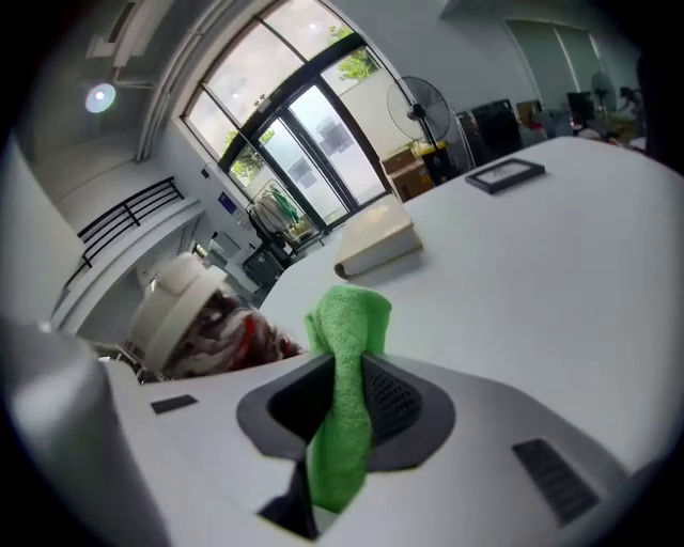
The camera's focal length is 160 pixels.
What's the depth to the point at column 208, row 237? 3.40 m
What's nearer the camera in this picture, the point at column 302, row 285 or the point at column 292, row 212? the point at column 302, row 285
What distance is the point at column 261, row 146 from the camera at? 2.27 m
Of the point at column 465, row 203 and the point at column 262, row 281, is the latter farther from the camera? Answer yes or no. yes
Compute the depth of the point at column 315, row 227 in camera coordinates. 3.16 m
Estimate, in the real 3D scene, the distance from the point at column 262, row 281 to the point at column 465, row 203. 3.96 m
